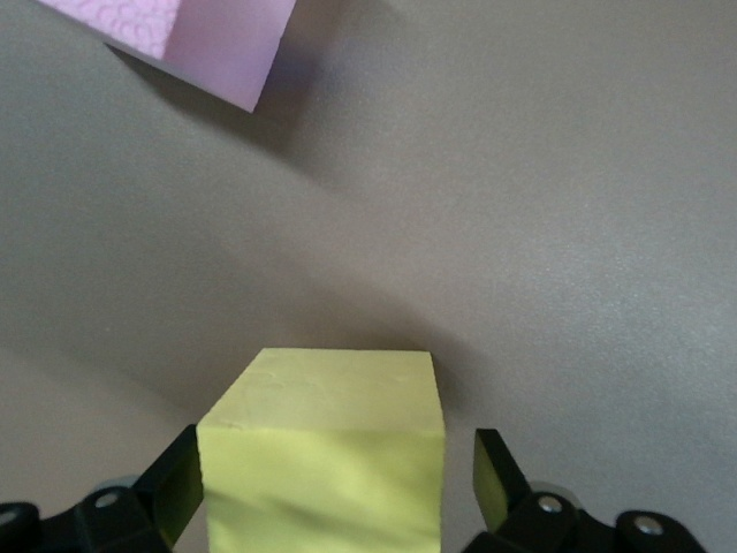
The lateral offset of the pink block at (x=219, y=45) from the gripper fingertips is 1in to the left.
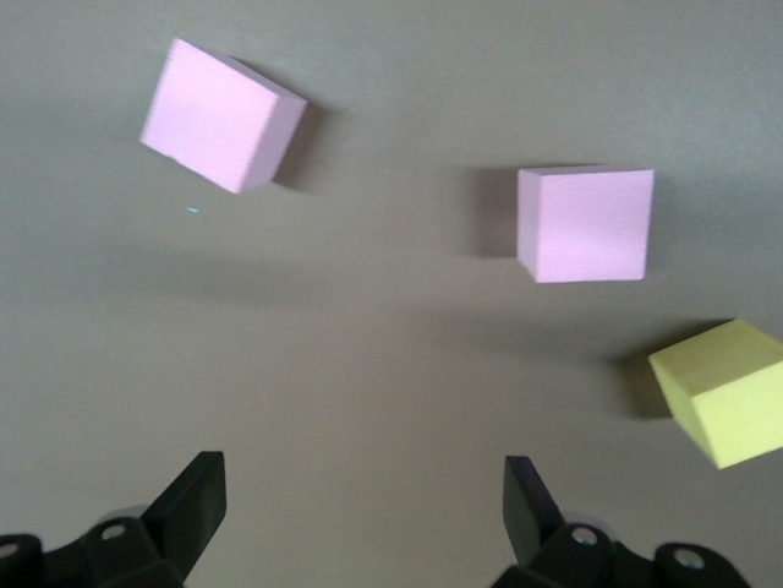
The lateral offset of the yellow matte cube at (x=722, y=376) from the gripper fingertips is 8in to the right.
